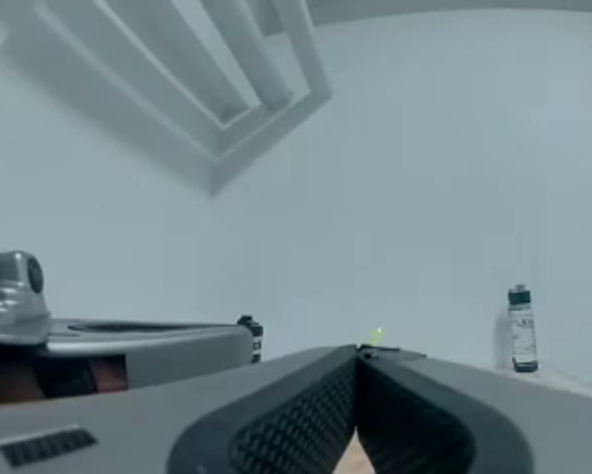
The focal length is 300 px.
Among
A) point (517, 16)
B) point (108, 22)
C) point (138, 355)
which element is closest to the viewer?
point (138, 355)

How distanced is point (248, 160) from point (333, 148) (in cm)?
38.5

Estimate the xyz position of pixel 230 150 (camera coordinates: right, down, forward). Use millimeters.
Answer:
(-309, -390, 1354)

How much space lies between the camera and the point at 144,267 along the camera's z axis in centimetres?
102.1

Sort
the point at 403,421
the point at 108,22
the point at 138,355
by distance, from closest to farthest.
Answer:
1. the point at 403,421
2. the point at 138,355
3. the point at 108,22

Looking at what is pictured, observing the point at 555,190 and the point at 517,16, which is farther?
the point at 517,16

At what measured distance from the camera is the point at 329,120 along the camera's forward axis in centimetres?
122.2

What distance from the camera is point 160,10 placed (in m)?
0.875

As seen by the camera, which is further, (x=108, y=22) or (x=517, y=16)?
(x=517, y=16)

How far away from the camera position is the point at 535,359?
27.21 inches

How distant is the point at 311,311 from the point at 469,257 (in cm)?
58.3

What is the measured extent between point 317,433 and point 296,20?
43.56 inches

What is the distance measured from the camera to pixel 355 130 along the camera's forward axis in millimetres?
1171

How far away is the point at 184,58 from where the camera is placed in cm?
109.1

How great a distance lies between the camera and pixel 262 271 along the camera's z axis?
116.8cm

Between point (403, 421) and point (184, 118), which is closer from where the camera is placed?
point (403, 421)

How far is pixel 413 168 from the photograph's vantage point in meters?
1.057

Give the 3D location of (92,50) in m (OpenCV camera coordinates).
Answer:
(-0.673, -0.557, 0.790)

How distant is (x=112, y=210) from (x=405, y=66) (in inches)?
50.97

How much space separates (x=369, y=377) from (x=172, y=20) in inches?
49.36

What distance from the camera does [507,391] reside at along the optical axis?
66mm

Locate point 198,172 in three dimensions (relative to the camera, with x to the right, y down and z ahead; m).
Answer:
(-0.422, -0.268, 1.273)

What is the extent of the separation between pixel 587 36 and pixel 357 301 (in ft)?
5.748
